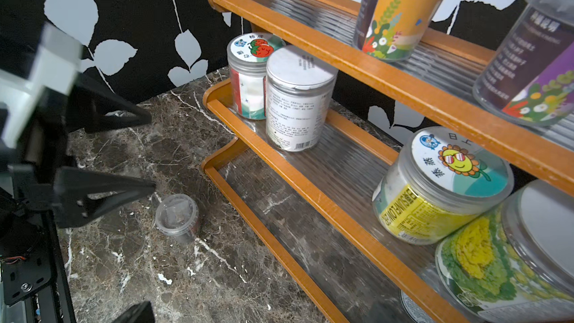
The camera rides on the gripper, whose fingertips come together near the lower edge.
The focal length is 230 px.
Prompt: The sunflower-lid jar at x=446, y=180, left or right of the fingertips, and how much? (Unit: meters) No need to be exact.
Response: Approximately 0.16 m to the right.

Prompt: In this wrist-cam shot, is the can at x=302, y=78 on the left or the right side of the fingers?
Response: Looks like right.

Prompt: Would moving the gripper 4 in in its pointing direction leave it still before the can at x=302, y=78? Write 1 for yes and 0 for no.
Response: 1

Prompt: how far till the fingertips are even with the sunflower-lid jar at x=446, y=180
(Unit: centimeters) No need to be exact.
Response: 11 cm along the approach axis.

